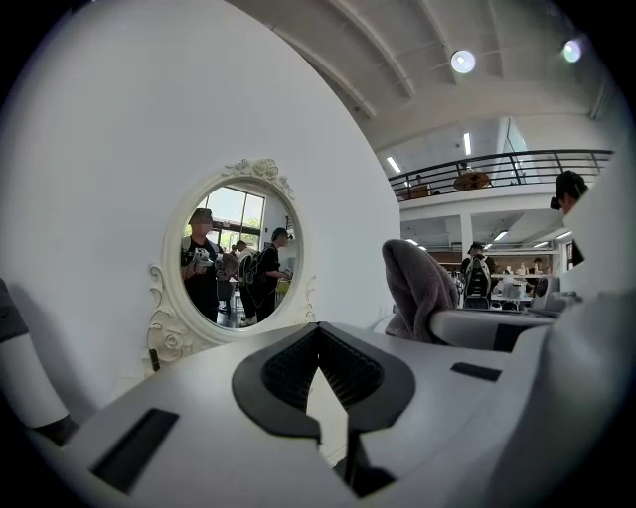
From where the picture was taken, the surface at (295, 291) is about 61.3 cm away.
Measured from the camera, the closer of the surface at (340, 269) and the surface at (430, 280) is the surface at (430, 280).
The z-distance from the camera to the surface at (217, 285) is 44.9 cm.
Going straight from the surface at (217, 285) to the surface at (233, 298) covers 7.3 cm.
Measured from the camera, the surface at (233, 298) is 48.2 cm away.
